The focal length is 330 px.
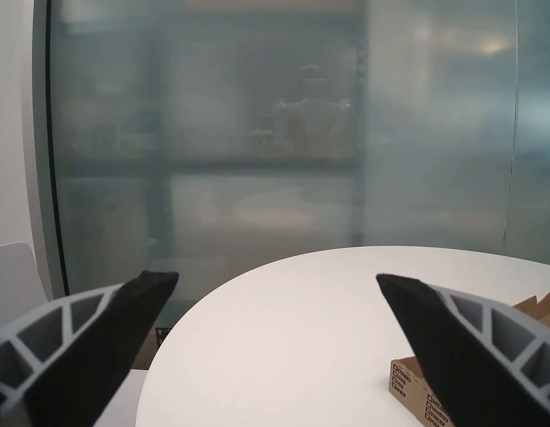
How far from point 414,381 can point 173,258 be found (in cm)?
78.1

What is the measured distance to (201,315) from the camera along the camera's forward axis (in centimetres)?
54.3

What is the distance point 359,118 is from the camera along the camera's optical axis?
88.5 centimetres

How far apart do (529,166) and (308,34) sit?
2.522 ft

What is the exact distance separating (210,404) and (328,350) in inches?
6.92

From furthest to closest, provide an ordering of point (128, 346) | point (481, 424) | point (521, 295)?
point (521, 295) → point (128, 346) → point (481, 424)

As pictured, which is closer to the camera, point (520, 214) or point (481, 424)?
point (481, 424)

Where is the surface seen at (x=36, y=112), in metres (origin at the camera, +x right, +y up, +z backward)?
(-0.641, 0.264, -0.809)

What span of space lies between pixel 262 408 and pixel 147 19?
92.4 cm

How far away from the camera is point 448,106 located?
0.877 meters

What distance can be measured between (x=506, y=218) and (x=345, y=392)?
0.873 meters

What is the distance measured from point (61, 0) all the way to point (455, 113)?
1.159 m

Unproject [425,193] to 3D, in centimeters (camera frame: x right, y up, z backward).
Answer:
(43.7, 5.5, -93.4)

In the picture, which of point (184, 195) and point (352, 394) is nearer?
point (352, 394)

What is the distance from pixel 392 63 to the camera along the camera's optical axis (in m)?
0.850

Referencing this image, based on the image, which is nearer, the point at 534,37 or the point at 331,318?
the point at 331,318

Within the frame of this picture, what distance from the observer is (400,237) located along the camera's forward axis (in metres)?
0.964

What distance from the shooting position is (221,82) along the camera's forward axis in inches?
33.83

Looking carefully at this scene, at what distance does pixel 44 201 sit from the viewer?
34.01 inches

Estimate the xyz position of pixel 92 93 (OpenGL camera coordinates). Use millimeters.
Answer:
(-505, 327, -856)

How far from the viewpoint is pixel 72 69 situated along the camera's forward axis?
83.9cm

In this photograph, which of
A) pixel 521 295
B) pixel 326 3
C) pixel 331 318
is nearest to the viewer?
pixel 331 318

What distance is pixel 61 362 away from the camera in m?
0.066
